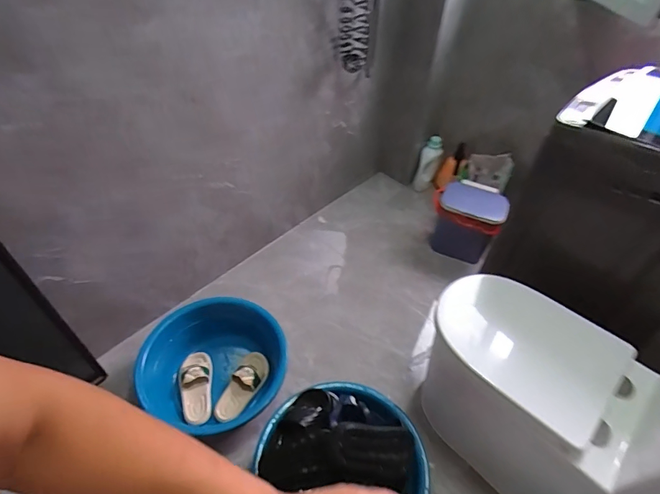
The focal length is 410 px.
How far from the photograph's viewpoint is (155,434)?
1.129ft

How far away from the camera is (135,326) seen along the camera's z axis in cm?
148.7

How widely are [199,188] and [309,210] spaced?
2.372 feet

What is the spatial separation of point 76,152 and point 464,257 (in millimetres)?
1483

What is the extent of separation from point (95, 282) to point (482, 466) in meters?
1.293

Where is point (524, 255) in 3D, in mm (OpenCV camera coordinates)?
(623, 29, 1303)

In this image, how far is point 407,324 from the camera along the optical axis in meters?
1.590

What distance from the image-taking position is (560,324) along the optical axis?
119.3cm

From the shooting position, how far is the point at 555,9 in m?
1.390

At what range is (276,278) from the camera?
170.0cm

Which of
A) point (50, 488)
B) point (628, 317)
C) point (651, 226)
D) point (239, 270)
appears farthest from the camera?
point (239, 270)

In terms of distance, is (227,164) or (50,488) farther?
(227,164)

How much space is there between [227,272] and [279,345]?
47.9cm

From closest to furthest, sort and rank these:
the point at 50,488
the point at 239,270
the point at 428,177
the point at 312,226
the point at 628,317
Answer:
the point at 50,488, the point at 628,317, the point at 239,270, the point at 312,226, the point at 428,177

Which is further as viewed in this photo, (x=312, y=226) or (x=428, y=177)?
(x=428, y=177)

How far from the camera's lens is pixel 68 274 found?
3.959 feet

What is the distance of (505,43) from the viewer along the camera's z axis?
161.6cm

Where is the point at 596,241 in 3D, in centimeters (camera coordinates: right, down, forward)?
(75.0, -1.5, 114.0)

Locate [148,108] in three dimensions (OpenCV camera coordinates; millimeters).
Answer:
(-534, -410, 1197)

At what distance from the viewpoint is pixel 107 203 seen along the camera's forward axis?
118.3 centimetres

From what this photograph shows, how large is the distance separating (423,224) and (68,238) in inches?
53.04

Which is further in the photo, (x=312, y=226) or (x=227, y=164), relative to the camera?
(x=312, y=226)
